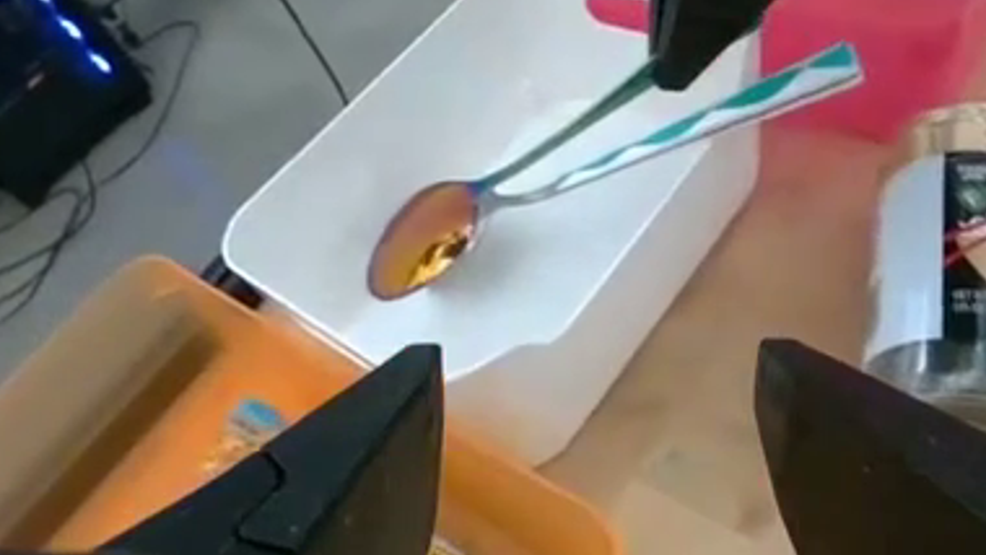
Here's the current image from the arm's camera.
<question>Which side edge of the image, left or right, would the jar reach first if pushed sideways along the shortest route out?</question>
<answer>right</answer>
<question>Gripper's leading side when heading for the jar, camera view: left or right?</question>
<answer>right</answer>
